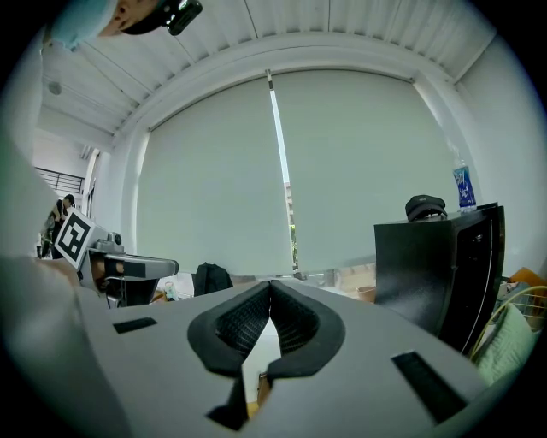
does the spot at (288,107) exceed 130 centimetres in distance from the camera nope
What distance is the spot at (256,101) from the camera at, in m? 0.959 metres, roughly.
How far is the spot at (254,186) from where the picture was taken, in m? Maybe 0.884 metres.
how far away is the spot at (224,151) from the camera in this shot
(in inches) Roughly 37.8 inches from the viewpoint.
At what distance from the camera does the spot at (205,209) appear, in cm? Roughly 94.3 centimetres from the viewpoint.
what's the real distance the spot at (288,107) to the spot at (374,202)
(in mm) They're about 987 millimetres apart.
